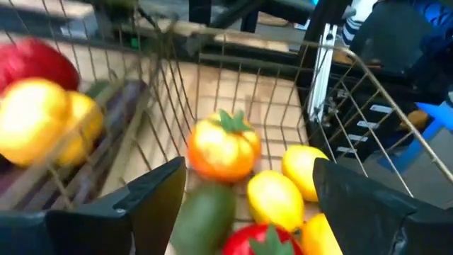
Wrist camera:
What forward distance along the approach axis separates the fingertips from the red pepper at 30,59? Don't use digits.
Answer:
sixteen centimetres
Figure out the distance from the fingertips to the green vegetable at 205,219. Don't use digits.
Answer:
ten centimetres
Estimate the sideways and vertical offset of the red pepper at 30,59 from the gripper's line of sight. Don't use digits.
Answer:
left: twenty-two centimetres, up: four centimetres
